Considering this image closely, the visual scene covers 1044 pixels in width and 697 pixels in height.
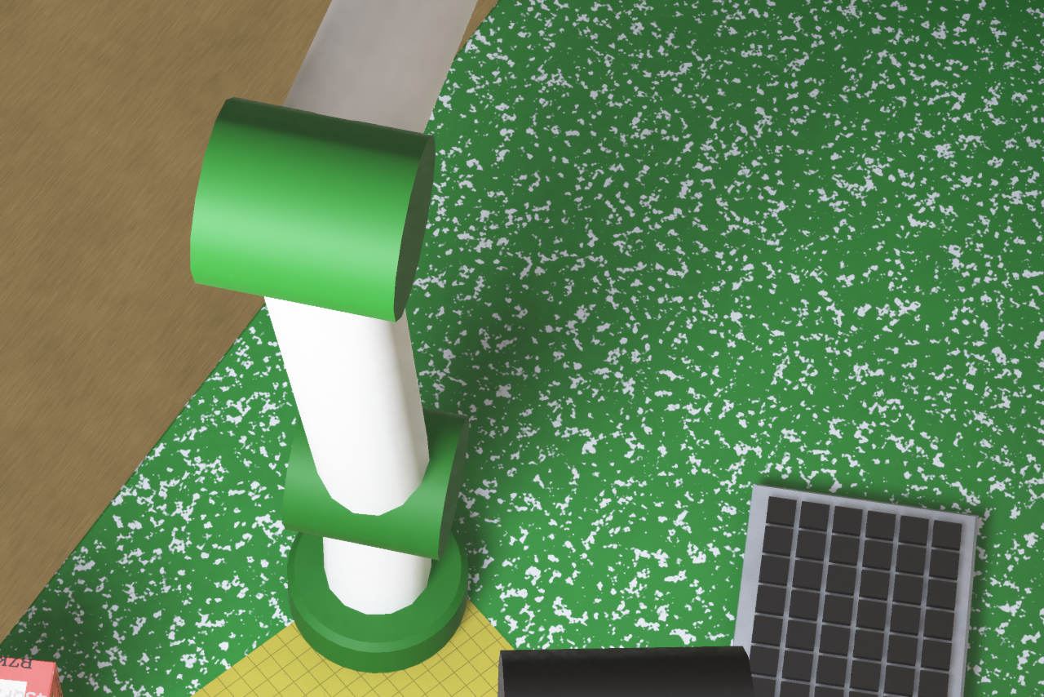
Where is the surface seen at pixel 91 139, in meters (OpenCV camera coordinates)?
(-0.358, -0.174, 2.750)

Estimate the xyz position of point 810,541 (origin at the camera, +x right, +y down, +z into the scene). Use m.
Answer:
(0.164, 0.110, 1.875)

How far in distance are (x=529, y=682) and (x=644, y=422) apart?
77.6 cm

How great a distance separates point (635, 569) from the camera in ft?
6.174

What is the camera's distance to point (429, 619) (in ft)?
5.977

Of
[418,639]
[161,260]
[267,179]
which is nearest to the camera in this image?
[267,179]

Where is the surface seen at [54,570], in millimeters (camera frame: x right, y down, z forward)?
(-361, 171, 2548)

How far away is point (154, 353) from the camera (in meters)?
2.648

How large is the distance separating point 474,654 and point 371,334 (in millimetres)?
465

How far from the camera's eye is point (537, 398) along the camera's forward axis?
193.6 centimetres

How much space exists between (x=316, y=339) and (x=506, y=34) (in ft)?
2.252

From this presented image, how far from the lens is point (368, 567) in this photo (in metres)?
1.773

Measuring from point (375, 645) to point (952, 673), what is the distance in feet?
1.055

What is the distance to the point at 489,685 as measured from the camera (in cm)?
184.1

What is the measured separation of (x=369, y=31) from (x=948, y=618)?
62.7 cm

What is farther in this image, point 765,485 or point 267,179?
point 765,485

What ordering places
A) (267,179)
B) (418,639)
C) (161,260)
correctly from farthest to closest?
1. (161,260)
2. (418,639)
3. (267,179)

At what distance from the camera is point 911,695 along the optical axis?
6.004ft

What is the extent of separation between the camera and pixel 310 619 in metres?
1.822

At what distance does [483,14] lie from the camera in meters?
2.828

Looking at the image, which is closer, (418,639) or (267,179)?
(267,179)

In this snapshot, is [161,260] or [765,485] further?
[161,260]

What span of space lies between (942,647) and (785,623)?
0.088 m
